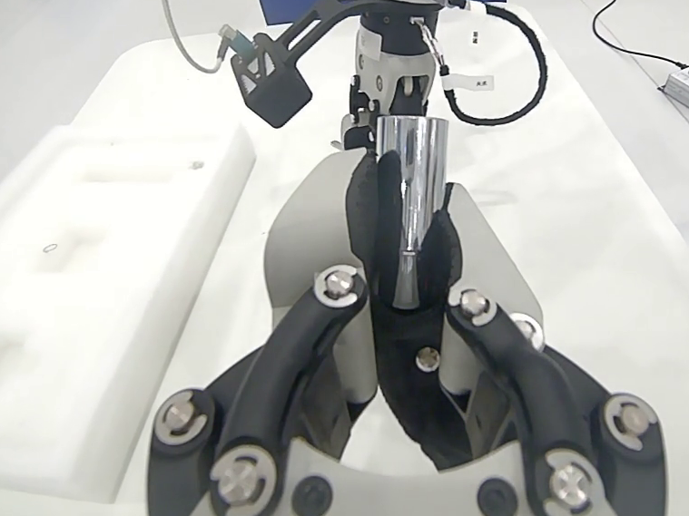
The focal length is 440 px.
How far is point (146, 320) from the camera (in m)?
0.28
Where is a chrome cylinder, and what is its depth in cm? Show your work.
Pixel: (416, 141)
Edge pixels: (412, 116), (412, 307)
Apparent span = 307 - 116 = 191 px
True span ≈ 5.0 cm
Distance = focal length * true span / apparent span = 440 * 5.0 / 191 = 11.5 cm
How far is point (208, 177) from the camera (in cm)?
37.3
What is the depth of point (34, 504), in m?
0.23
